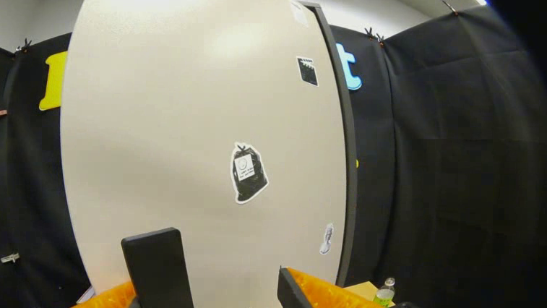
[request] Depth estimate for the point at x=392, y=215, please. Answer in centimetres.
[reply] Approximately 99.4 centimetres.
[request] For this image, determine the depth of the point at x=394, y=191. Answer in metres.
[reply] Approximately 0.996 metres.
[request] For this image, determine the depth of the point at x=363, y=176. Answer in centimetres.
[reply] Approximately 93.1 centimetres.
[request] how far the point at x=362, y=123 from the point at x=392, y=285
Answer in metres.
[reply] Approximately 0.699 metres.
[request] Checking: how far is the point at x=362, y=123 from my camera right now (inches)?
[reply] Approximately 37.1 inches.
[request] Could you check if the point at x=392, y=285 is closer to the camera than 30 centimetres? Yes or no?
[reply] No.
